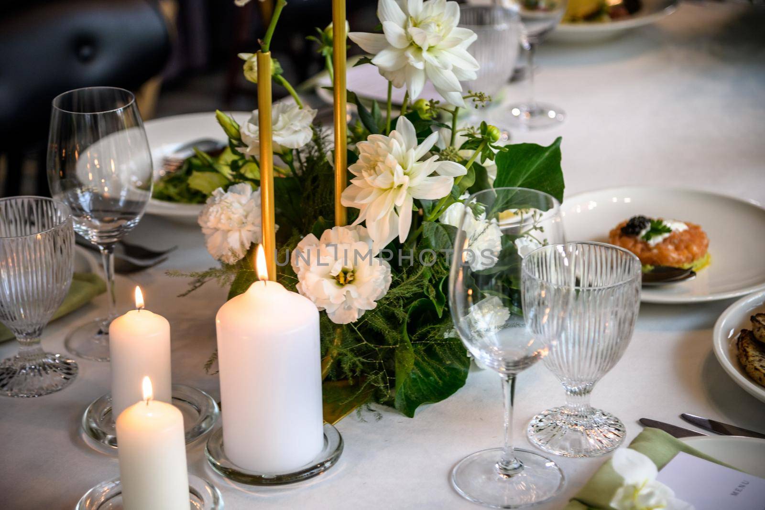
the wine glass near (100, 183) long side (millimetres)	216
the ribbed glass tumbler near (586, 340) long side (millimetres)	147
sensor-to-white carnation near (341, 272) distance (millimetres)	829
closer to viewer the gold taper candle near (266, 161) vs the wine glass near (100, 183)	gold taper candle
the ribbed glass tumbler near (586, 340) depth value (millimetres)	814
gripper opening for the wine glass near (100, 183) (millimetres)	80
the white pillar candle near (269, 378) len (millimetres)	148
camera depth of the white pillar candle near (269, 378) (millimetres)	790
